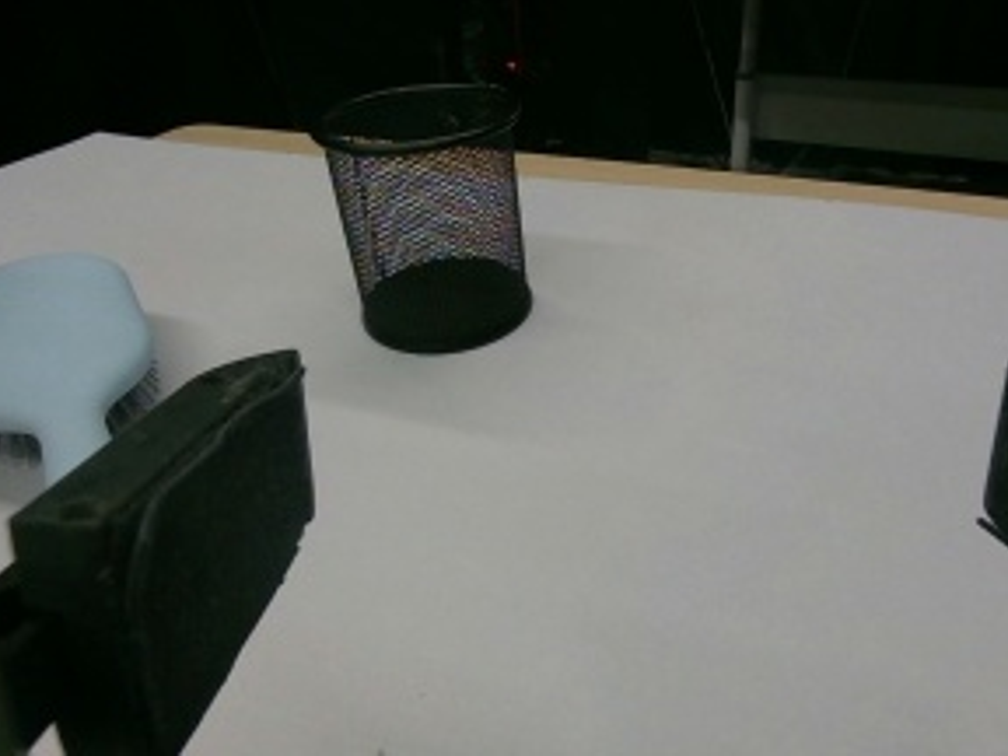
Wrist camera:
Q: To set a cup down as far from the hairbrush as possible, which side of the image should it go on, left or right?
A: right
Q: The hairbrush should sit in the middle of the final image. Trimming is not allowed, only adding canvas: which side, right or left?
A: left
